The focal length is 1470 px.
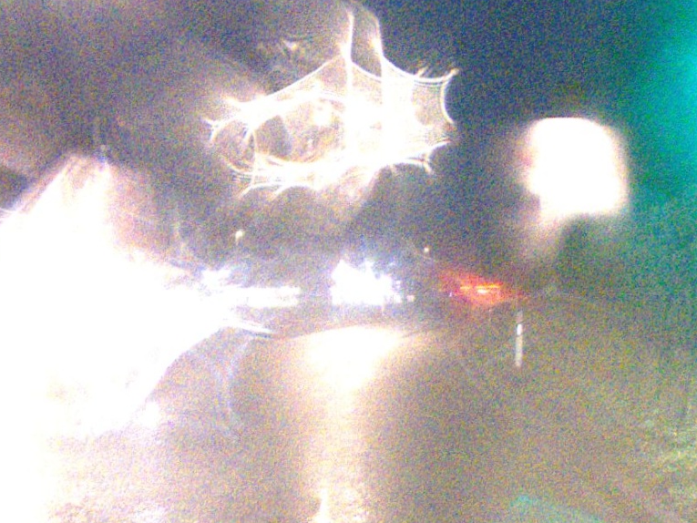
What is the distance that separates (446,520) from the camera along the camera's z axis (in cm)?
1001

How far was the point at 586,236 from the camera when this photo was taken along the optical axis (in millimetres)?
22684

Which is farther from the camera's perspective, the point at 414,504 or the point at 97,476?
the point at 97,476

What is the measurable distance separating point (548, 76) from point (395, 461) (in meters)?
10.6

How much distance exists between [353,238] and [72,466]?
184 ft

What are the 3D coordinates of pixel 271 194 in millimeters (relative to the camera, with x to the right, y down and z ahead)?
(-3567, -2982, 69036)

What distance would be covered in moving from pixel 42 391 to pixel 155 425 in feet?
14.3

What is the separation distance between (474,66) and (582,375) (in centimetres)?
487

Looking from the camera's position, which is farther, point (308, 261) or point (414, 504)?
point (308, 261)

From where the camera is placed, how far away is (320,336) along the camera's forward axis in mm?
69032

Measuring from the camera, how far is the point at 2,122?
2494cm

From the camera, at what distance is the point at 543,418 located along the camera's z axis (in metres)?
18.3

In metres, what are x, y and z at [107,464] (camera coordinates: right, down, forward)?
(-2.15, 1.73, 13.27)

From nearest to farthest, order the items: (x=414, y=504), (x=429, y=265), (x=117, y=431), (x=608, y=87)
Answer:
(x=414, y=504) → (x=117, y=431) → (x=608, y=87) → (x=429, y=265)

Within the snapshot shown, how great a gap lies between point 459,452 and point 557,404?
459 centimetres

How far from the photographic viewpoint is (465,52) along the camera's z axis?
22.7m

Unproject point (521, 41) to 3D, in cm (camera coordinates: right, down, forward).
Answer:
(266, -322, 2259)

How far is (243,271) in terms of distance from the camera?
6859 cm

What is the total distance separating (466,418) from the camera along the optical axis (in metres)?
18.2

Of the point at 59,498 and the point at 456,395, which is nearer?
the point at 59,498

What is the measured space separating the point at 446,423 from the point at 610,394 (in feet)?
7.00

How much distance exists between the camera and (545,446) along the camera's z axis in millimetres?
14979

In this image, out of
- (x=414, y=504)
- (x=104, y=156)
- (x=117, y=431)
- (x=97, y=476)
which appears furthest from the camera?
(x=104, y=156)
